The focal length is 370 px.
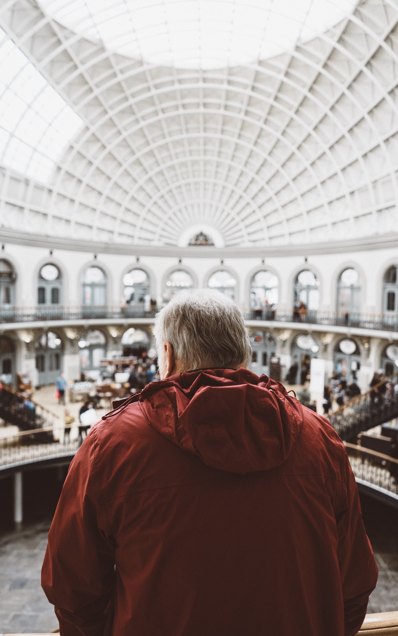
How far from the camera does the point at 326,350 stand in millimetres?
25031

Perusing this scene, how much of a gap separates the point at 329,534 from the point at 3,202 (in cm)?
2413

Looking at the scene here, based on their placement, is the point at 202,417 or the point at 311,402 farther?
the point at 311,402

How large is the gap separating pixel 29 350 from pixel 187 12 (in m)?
20.6

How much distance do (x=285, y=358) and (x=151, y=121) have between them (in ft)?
61.6

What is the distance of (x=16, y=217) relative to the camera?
22594 millimetres

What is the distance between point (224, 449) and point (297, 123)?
26384mm

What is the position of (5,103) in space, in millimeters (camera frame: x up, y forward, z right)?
(10986, 18875, -9883)

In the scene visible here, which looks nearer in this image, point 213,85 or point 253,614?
point 253,614

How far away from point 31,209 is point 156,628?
25.5 meters

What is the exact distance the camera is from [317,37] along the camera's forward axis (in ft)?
59.5

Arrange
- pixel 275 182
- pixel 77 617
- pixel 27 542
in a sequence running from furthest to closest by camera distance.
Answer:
pixel 275 182, pixel 27 542, pixel 77 617

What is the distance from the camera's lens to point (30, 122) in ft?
67.2

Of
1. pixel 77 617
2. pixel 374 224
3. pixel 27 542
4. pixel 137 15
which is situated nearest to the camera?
pixel 77 617

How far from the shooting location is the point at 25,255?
76.5ft

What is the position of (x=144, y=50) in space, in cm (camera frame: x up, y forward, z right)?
(1478, 2036, -300)

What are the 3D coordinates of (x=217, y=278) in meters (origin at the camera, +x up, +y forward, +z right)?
(3.20, 30.16, 1.55)

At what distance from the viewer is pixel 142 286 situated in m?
29.4

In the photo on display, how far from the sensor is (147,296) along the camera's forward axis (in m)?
29.5

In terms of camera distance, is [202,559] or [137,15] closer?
[202,559]

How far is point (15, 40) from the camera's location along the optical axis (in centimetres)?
1653

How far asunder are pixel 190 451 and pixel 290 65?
24.4 meters

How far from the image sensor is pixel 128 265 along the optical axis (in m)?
28.5
